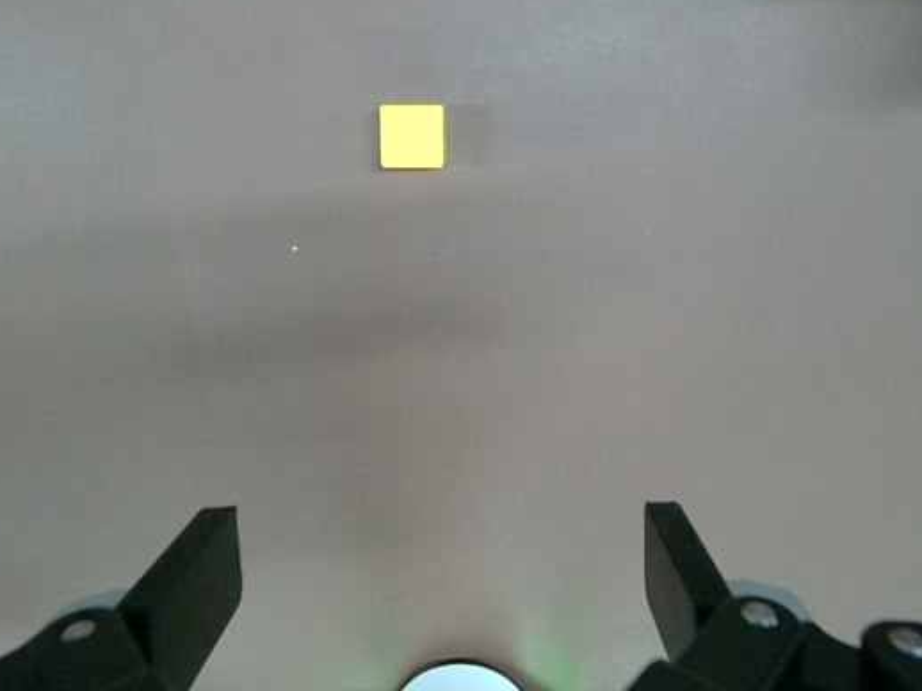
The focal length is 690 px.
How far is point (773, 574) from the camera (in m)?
0.685
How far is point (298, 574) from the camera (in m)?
0.687
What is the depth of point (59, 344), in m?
0.633
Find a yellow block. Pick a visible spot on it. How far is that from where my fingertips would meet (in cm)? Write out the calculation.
Where the fingertips would meet: at (443, 517), depth ≈ 16.4 cm
Yellow block: at (410, 129), depth ≈ 53.3 cm
Forward = object depth − fingertip depth = 53.3 − 16.4 = 36.9 cm
Right of the fingertips ≈ -5.0 cm
Down from the fingertips ≈ -16.6 cm
Distance = √(forward² + right² + down²) = √(36.9² + (-5.0)² + (-16.6)²) = 40.8 cm
